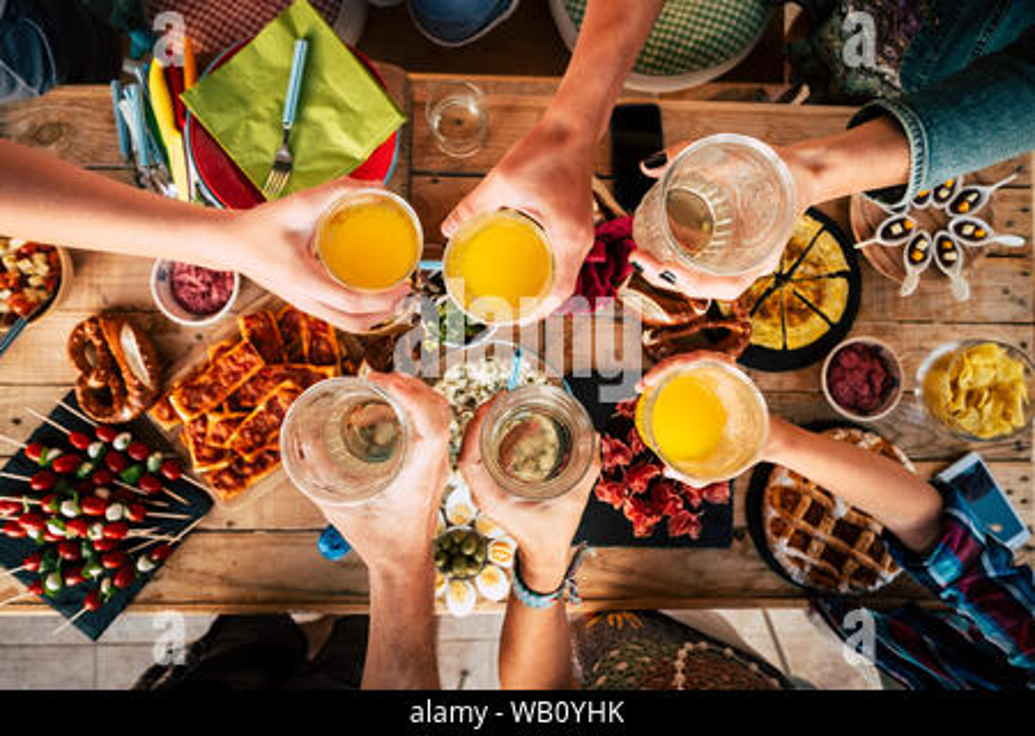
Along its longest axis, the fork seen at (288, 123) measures 7.8 in.
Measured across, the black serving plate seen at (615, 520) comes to 9.2 in.
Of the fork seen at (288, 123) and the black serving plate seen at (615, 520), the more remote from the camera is the black serving plate.
